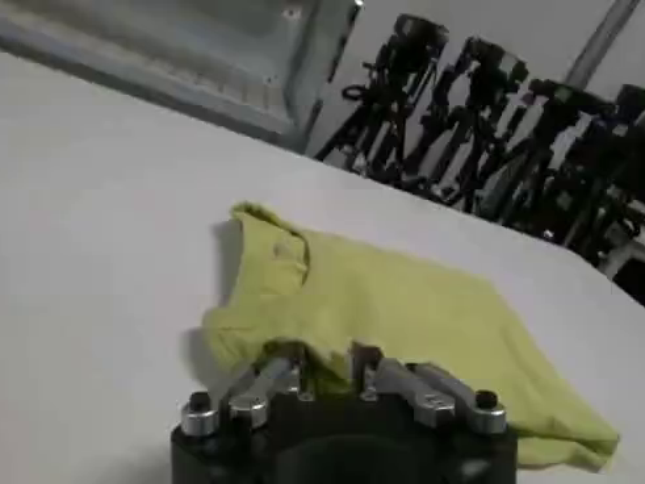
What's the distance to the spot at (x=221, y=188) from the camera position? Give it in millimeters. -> 418 millimeters or so.
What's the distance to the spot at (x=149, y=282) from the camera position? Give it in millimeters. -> 260 millimeters or so.
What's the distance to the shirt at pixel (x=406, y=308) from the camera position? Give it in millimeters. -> 331 millimeters or so.
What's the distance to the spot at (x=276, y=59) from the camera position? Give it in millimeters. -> 1321 millimeters or so.
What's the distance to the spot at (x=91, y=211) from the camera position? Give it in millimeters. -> 299 millimeters or so.
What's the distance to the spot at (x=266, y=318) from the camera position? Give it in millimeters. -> 252 millimeters or so.
